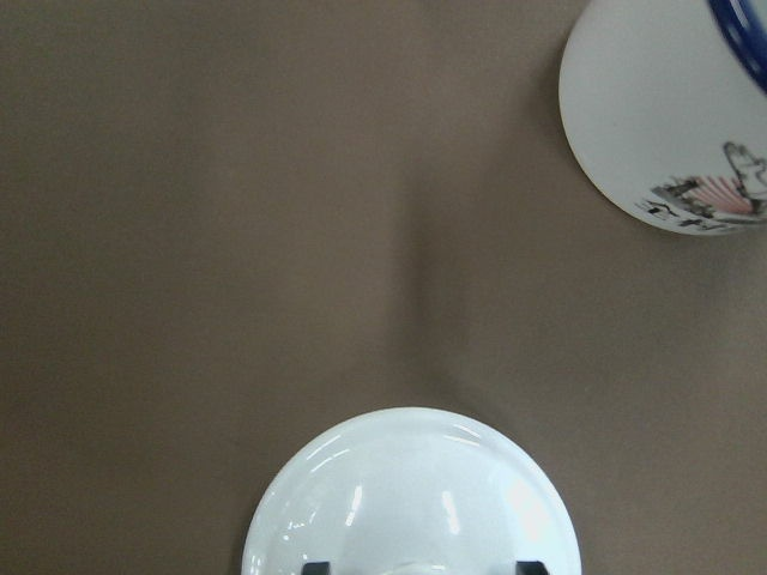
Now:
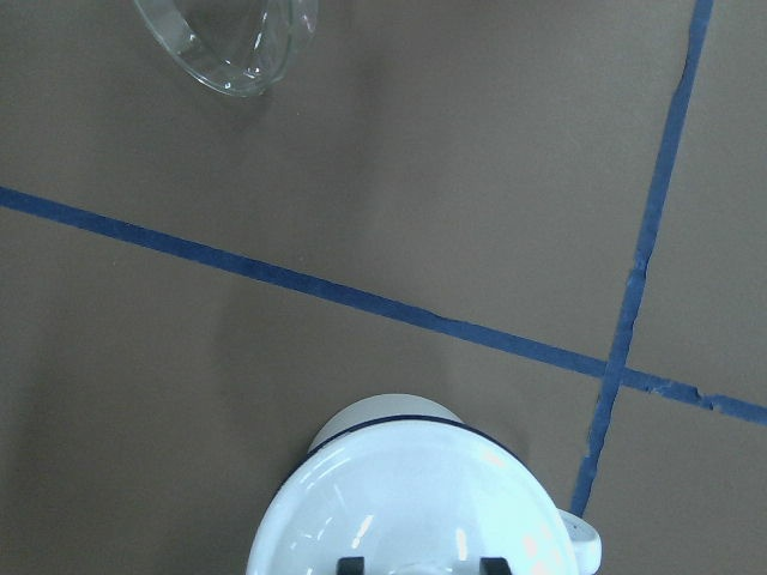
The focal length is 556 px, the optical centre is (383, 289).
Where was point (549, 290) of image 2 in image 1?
out of view
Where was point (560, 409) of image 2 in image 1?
out of view
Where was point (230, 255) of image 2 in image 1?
out of view
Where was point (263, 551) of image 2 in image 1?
moved
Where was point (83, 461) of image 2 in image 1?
[247, 127]
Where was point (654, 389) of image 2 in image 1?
out of view
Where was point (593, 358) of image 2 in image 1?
out of view
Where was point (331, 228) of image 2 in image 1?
out of view
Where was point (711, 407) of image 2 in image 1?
out of view
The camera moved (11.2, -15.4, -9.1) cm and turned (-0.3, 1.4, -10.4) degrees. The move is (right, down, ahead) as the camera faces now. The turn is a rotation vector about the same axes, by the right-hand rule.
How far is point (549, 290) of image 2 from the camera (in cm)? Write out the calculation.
In image 1: out of view, so can't triangulate
Estimated depth: about 29.4 cm
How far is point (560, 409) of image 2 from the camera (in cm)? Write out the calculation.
In image 1: out of view, so can't triangulate
Estimated depth: about 29.3 cm
